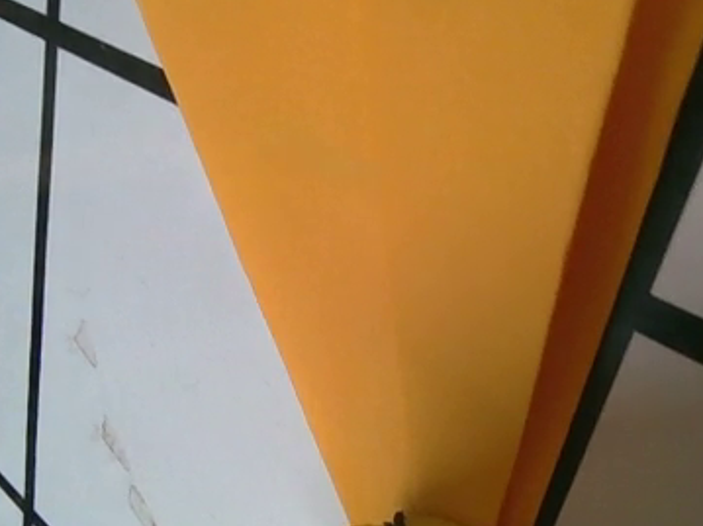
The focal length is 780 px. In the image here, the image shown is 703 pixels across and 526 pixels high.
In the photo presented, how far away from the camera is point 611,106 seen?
6.6 cm

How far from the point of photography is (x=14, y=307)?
15.2cm

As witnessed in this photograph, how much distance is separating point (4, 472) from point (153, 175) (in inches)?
3.65

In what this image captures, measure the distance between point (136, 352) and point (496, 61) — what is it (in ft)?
0.268

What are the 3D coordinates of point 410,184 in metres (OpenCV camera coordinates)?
(0.006, -0.008, 0.080)

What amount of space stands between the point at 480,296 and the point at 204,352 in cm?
5.3

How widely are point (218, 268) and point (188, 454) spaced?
3.3cm

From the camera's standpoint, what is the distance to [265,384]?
0.108 metres

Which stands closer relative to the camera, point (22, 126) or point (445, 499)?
point (445, 499)

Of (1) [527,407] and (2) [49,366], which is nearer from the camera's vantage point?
(1) [527,407]

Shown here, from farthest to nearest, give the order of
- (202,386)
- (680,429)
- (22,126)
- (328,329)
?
(22,126) > (202,386) > (328,329) > (680,429)

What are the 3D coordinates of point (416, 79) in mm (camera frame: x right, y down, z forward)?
(6, -18, 77)

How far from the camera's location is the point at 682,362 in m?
0.069

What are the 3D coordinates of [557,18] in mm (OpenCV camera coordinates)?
(18, -21, 66)

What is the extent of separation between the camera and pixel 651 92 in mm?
64

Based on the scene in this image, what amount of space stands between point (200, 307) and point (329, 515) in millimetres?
35

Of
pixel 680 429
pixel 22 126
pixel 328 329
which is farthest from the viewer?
pixel 22 126

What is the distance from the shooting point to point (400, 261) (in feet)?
0.273

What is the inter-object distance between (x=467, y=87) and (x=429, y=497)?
0.149 ft

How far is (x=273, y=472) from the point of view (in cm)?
11.0

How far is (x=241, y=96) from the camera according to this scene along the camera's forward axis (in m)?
0.096

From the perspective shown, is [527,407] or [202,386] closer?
[527,407]

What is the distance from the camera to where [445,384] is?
0.082m
